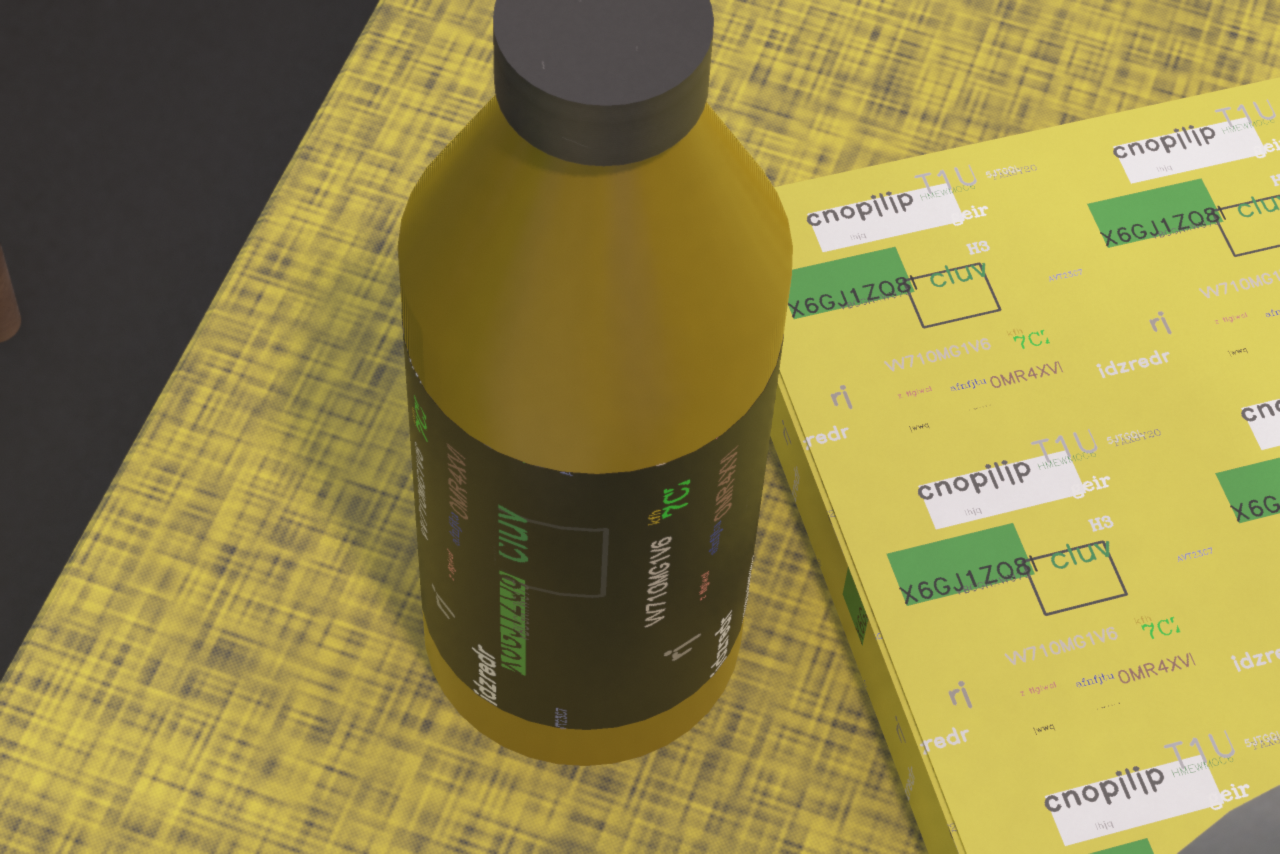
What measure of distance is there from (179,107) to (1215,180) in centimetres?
109.4

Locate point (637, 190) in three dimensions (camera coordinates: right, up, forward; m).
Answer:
(0.000, 0.033, 0.380)

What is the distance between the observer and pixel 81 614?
20.09 inches

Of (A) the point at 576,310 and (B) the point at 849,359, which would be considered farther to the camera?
(B) the point at 849,359

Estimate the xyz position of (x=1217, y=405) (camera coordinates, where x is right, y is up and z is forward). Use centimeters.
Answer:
(11.0, 0.4, 52.0)

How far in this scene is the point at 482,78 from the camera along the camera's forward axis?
583mm

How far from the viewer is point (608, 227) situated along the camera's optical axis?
0.382m

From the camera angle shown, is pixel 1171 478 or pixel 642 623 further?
pixel 1171 478

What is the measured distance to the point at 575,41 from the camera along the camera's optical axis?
0.367 meters

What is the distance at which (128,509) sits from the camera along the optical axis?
523 mm

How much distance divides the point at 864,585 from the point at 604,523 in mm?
87

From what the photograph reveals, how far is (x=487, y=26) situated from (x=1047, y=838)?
0.224 meters

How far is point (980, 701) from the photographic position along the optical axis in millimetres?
484

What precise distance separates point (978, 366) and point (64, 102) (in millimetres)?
1128

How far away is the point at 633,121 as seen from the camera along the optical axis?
365mm

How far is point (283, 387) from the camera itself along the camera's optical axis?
53.9cm

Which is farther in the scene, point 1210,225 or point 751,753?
point 1210,225
